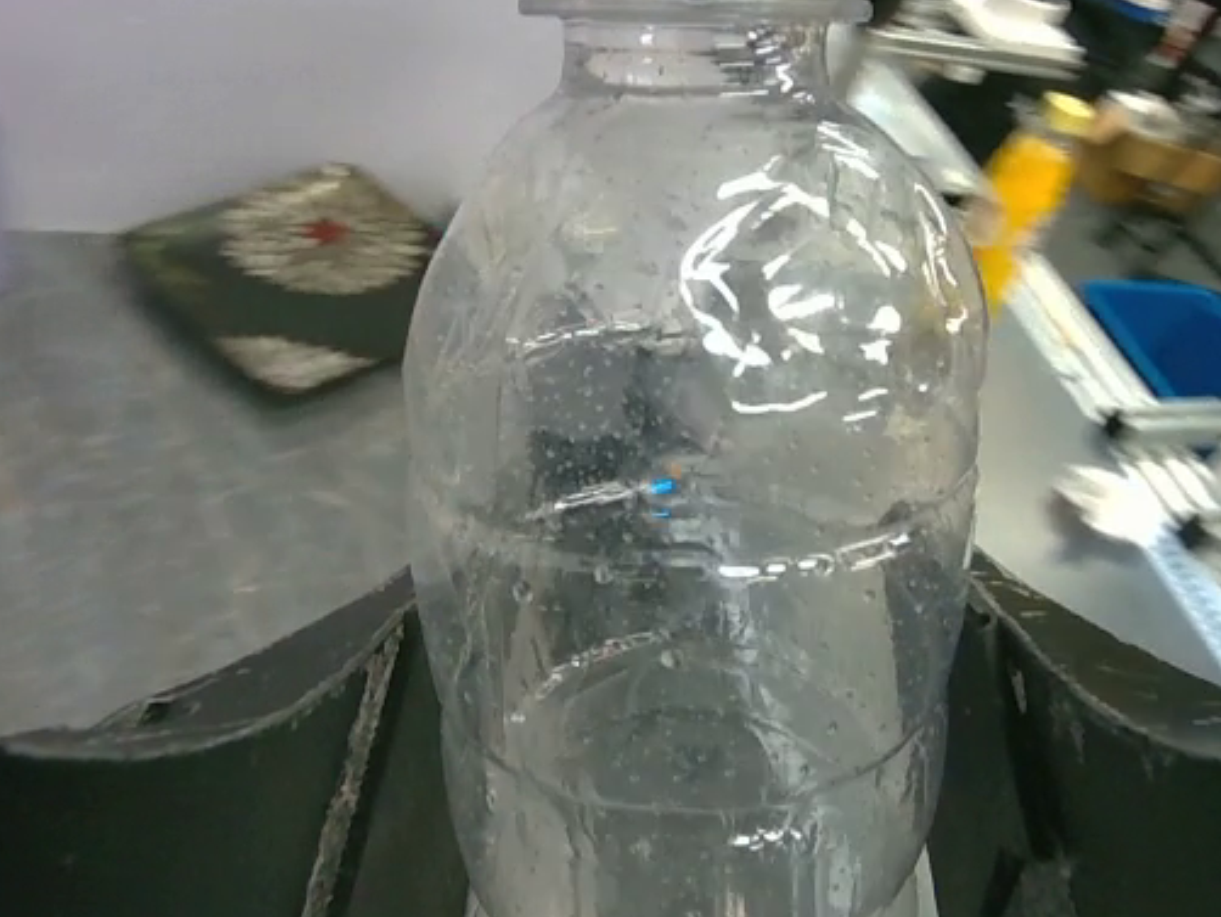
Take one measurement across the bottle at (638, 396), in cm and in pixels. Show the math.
True size ≈ 5.3 cm
Endpoints: (407, 396), (976, 396)
Size in the image = 976 - 407 = 569 px
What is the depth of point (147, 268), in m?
0.621
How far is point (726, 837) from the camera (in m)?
0.084
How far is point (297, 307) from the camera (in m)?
0.651
